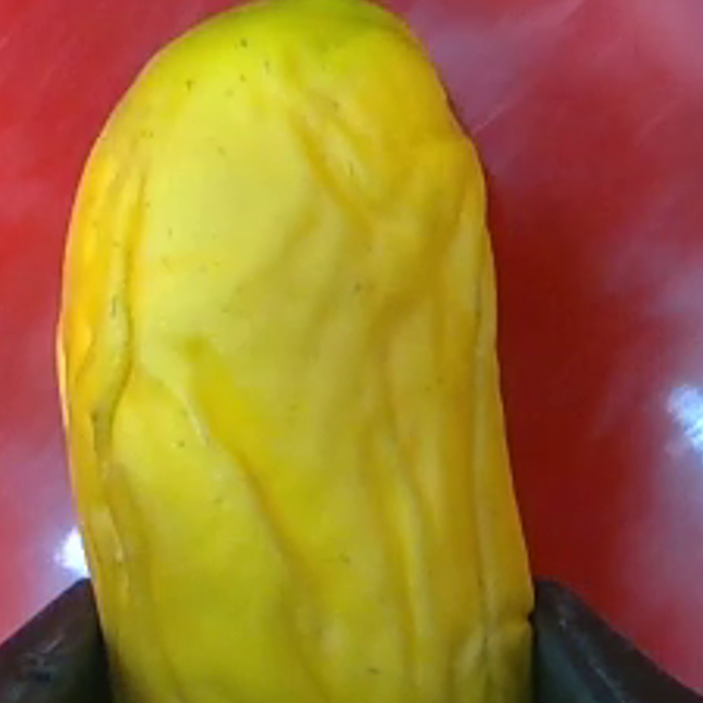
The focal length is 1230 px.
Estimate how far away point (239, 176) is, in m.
0.110
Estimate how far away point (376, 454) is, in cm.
11.2
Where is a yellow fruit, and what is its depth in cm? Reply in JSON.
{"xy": [289, 470], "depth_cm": 11.0}
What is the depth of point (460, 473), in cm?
11.8
